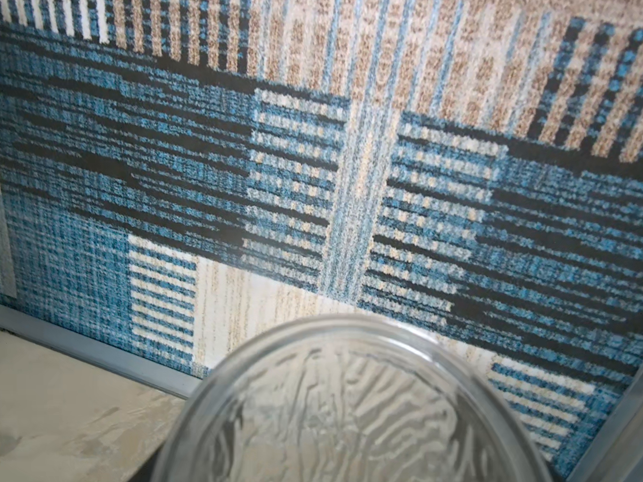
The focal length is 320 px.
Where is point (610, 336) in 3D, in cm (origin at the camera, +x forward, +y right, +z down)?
(20.8, 19.8, 6.1)

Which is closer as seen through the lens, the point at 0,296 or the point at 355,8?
the point at 355,8

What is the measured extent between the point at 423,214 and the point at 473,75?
0.281ft

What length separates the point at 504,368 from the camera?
0.786 feet

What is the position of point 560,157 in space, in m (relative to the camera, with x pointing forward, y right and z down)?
(0.180, 0.144, -0.047)

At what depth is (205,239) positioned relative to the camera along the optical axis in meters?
0.281

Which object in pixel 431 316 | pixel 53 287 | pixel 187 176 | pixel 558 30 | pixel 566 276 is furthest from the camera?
pixel 53 287

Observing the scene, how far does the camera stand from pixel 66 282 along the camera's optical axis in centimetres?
34.6

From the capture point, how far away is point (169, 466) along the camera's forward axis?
0.070 meters

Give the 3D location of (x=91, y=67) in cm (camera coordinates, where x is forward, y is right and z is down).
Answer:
(25.3, -17.5, -12.6)

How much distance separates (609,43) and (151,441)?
0.382 meters

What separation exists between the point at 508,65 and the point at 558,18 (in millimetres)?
30

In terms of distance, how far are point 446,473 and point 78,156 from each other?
34.0 centimetres

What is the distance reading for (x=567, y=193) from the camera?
0.186 meters

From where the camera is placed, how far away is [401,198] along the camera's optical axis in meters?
0.219

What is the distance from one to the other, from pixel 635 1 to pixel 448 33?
89 millimetres

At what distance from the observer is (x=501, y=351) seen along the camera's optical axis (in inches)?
9.29

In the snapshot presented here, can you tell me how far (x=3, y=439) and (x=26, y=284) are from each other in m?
0.169

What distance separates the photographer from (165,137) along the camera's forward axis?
0.257m

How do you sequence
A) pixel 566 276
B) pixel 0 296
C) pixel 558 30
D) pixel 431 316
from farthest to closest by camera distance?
1. pixel 0 296
2. pixel 431 316
3. pixel 566 276
4. pixel 558 30

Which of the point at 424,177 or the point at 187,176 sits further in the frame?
the point at 187,176

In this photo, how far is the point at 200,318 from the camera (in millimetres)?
312

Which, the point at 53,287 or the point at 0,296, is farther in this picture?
the point at 0,296
